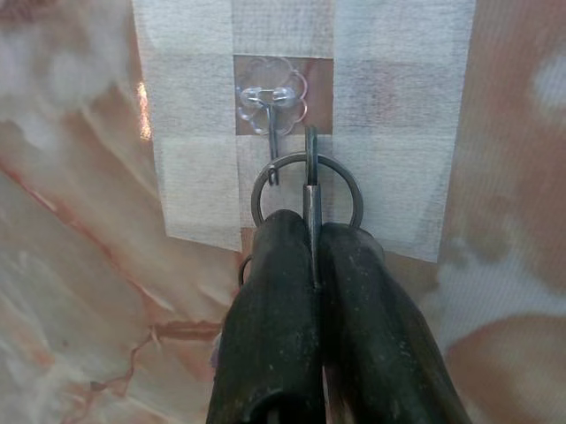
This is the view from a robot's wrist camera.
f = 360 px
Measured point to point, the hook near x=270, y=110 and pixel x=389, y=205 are 48 mm apart.
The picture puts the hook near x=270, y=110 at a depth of 112 mm.
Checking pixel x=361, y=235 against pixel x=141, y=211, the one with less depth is pixel x=361, y=235.
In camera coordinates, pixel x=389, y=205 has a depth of 112 mm.
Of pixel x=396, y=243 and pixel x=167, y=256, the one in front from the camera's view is pixel x=396, y=243.
